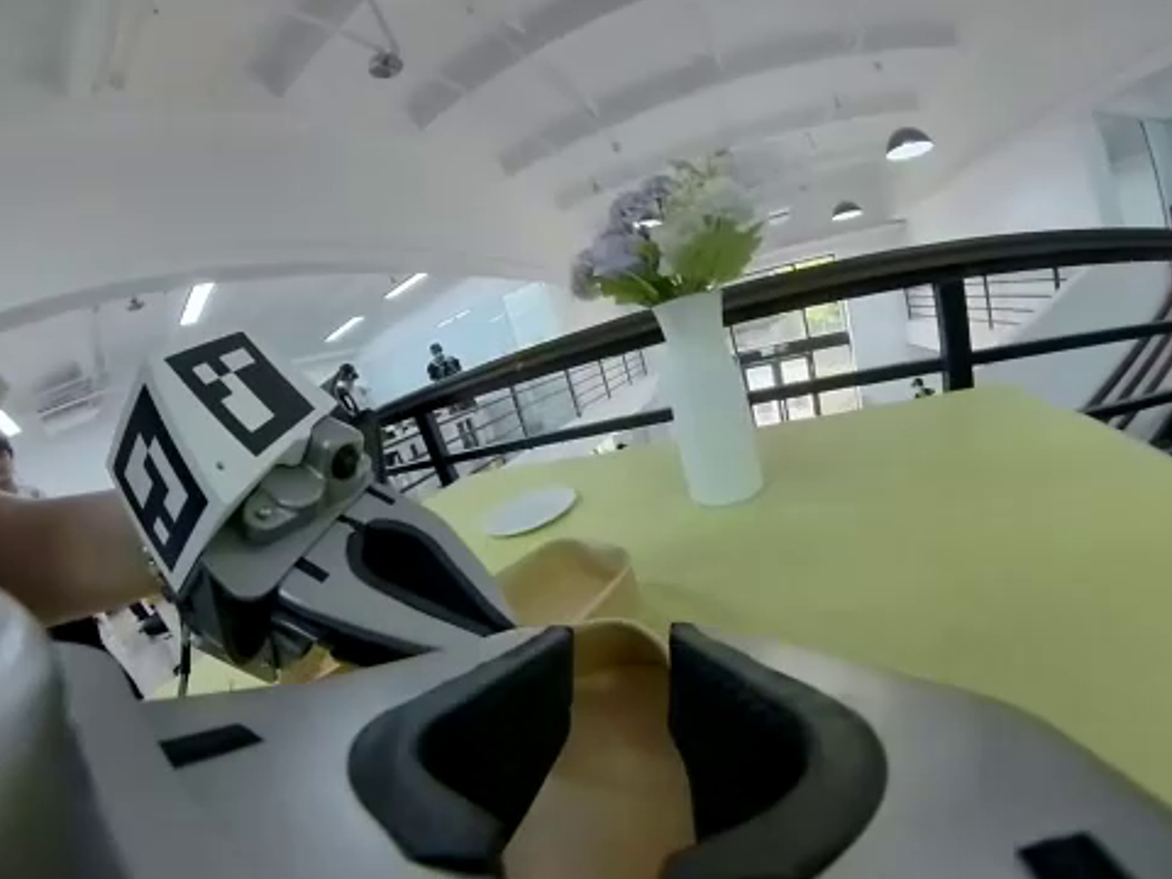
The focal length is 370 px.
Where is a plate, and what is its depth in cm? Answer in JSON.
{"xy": [538, 509], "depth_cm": 53.8}
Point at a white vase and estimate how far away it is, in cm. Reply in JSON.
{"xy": [711, 421], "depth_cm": 40.3}
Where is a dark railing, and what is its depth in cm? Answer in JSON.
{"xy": [440, 399], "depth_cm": 101.6}
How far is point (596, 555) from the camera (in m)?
0.335
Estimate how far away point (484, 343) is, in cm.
515.4
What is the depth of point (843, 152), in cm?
395.5
